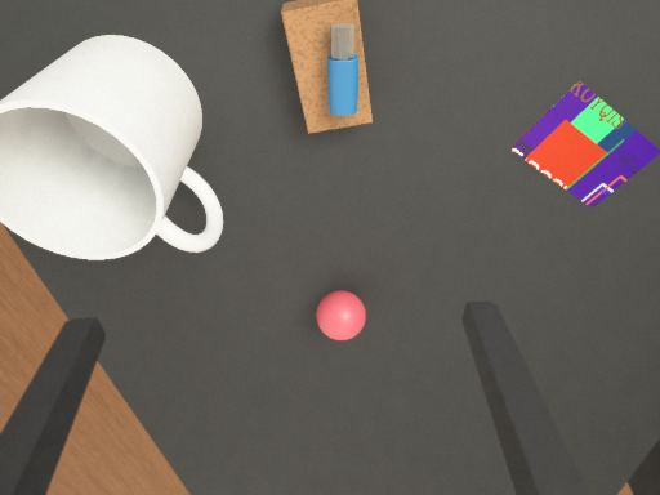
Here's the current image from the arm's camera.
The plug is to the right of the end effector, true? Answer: yes
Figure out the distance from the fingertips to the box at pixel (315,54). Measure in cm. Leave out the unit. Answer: 16.9
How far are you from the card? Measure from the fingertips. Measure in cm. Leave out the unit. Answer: 26.7
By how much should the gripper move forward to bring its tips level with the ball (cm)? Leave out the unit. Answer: 15.1
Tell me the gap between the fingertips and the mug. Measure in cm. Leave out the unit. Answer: 22.0
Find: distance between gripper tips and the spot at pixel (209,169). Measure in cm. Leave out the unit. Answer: 21.2
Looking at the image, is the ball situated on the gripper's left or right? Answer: right
